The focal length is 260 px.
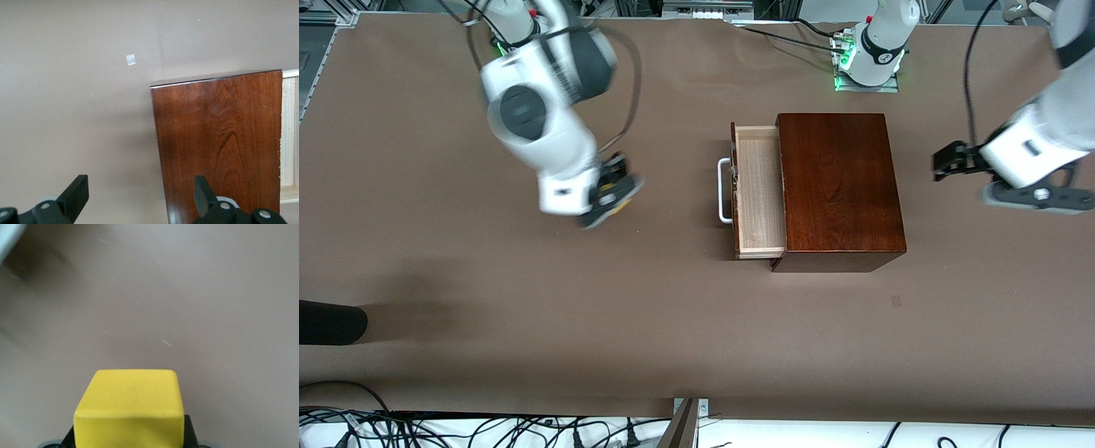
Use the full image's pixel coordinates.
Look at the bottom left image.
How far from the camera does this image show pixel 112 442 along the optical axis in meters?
0.117

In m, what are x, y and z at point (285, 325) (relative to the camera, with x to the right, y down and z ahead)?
(0.210, -0.016, 0.392)

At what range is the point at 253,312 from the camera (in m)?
0.396

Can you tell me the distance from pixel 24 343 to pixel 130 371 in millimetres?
366

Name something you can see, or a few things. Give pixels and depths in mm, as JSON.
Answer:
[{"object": "yellow block", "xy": [128, 427], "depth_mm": 114}]

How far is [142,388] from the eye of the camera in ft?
0.450

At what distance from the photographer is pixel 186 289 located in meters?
0.405

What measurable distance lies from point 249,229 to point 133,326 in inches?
9.07

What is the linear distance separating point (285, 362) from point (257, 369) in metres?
0.043

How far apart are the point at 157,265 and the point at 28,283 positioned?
0.724ft

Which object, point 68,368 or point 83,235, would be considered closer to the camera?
point 83,235

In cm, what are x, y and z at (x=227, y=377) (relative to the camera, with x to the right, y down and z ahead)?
(12.7, 6.7, 41.8)

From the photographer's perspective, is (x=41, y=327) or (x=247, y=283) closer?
(x=247, y=283)

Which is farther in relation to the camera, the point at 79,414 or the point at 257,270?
the point at 257,270

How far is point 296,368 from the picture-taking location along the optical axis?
40.1 centimetres

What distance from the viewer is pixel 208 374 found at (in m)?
0.422

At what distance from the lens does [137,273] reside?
1.348ft

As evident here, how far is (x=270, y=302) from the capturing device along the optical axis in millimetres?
390
